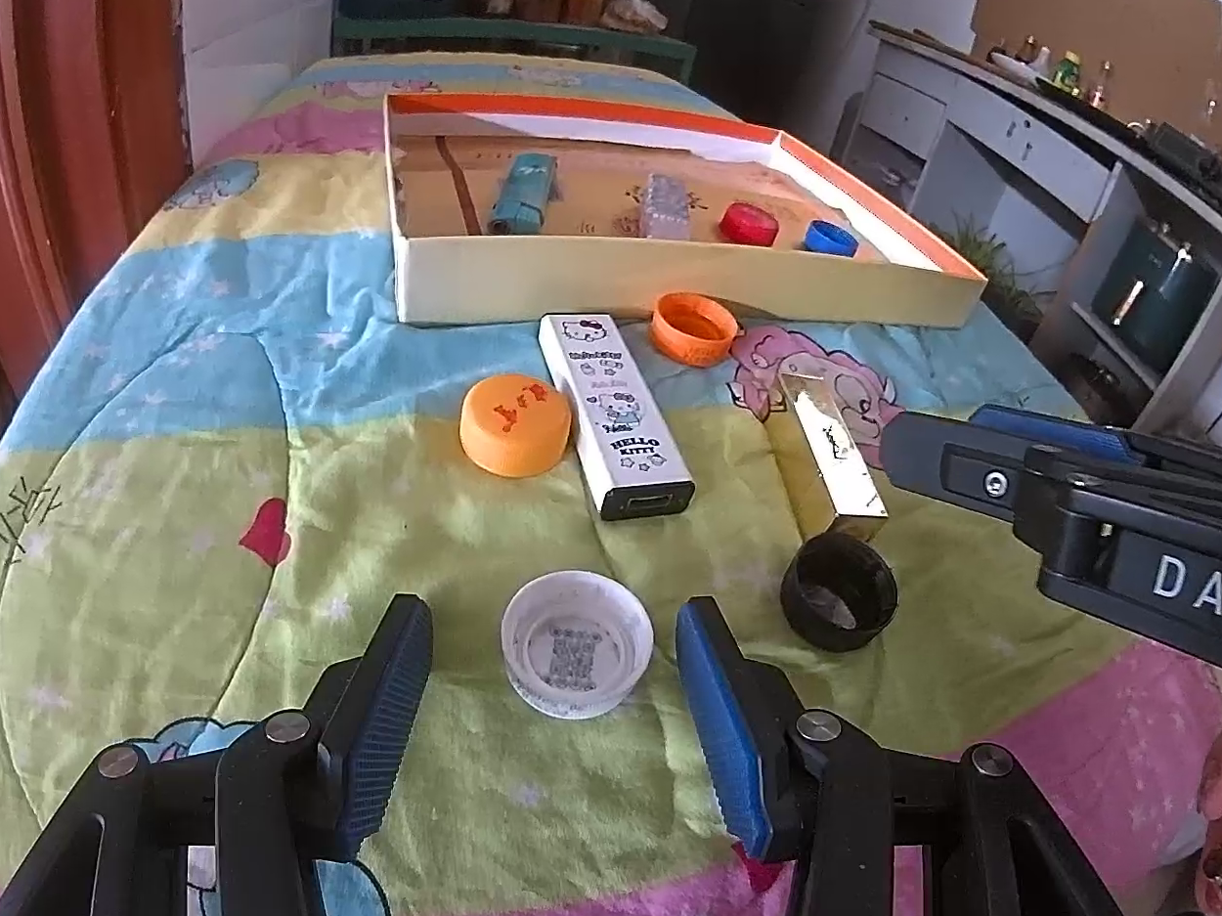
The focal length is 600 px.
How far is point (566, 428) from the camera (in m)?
0.162
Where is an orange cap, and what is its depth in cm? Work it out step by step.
Position in the image: (512, 415)
Opposite edges: (460, 416), (568, 434)
Size in pixels = sqrt((568 - 460)^2 + (434 - 416)^2) = 109 px
Real size: about 2.9 cm
Depth = focal length * real size / size in pixels = 600 * 2.9 / 109 = 16.0 cm
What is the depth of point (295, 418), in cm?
16.0
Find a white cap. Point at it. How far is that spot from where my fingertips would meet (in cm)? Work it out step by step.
Where the fingertips would meet: at (558, 610), depth: about 13.1 cm
White cap: at (572, 632), depth: about 12.7 cm
Ahead = object depth - fingertip depth = 12.7 - 13.1 = -0.4 cm
Right of the fingertips: about 0.3 cm
Down from the fingertips: about 0.4 cm
Straight-line distance = sqrt(ahead^2 + right^2 + down^2) = sqrt((-0.4)^2 + 0.3^2 + 0.4^2) = 0.6 cm
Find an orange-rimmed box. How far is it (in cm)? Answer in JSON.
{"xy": [453, 147], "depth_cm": 33.9}
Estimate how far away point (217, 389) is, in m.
0.164
